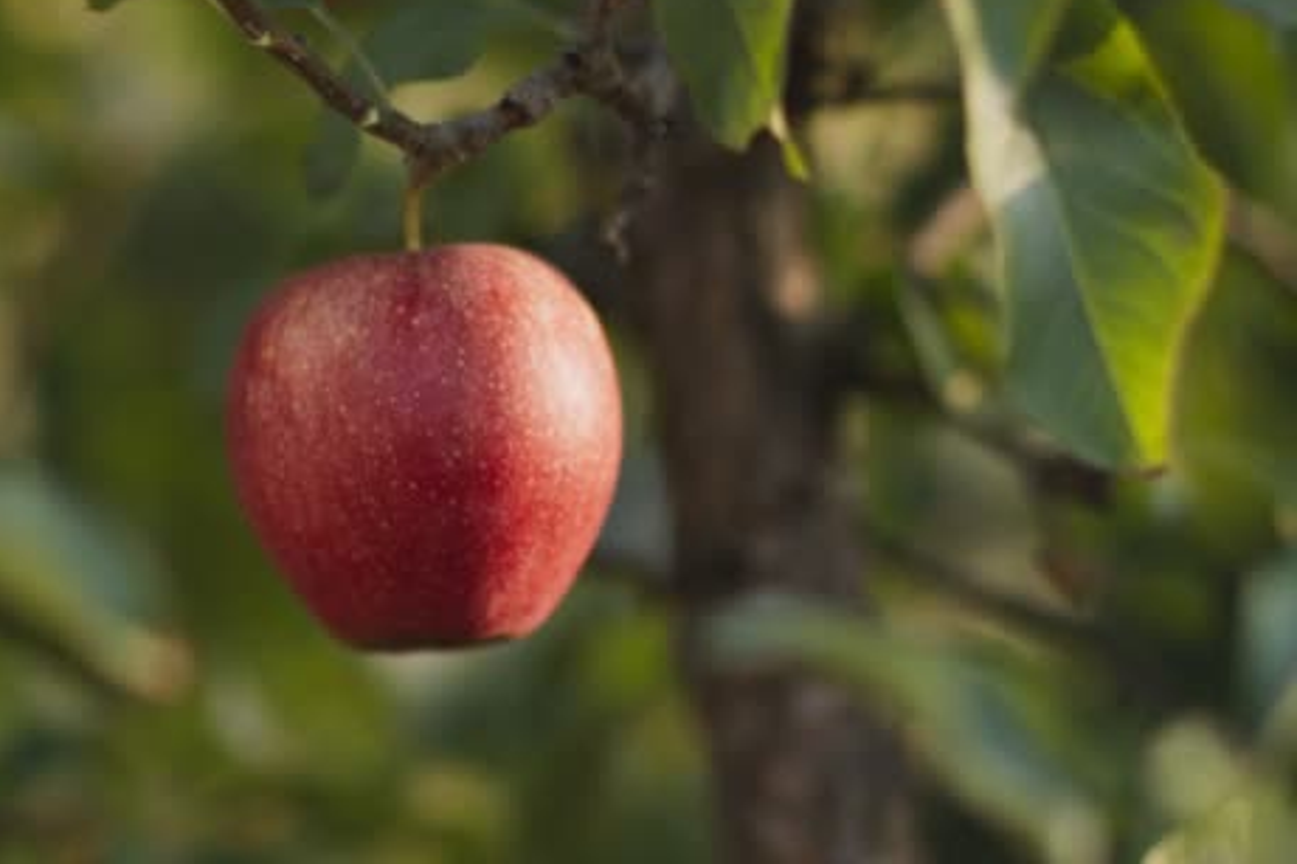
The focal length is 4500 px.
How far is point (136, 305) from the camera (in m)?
1.313
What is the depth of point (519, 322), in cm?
80.7
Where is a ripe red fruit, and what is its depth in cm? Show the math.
Location: (426, 443)
Edge pixels: (417, 251), (434, 645)
Size in the image = sqrt((434 - 417)^2 + (645 - 251)^2) = 394 px
True size: about 7.1 cm
Distance from the camera = focal length * true size / size in the image = 4500 * 7.1 / 394 = 81.1 cm
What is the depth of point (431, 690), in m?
1.224
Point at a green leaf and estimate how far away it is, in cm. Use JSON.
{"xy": [26, 561], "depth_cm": 106.6}
